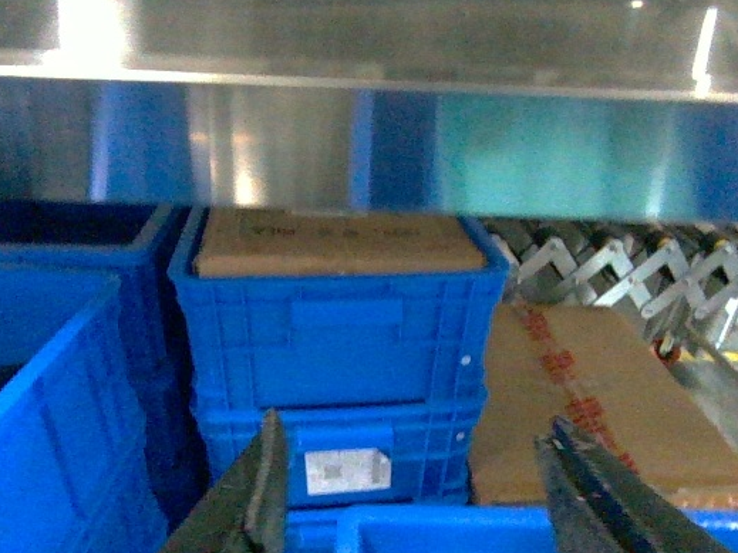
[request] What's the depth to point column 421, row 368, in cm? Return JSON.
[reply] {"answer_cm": 59}
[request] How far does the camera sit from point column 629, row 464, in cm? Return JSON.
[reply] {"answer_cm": 74}
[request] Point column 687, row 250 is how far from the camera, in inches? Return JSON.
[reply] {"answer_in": 44}
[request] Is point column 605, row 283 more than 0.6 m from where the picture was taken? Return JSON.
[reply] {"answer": true}
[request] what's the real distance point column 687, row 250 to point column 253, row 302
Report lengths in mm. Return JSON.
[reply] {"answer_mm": 931}
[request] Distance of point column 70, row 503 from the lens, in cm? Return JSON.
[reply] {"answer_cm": 44}
